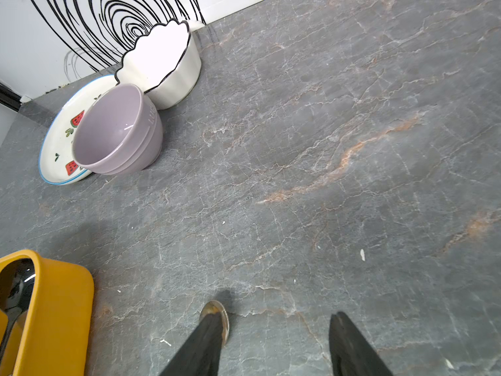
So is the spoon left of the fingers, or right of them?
left
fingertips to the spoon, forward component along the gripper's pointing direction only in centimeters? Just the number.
13.2
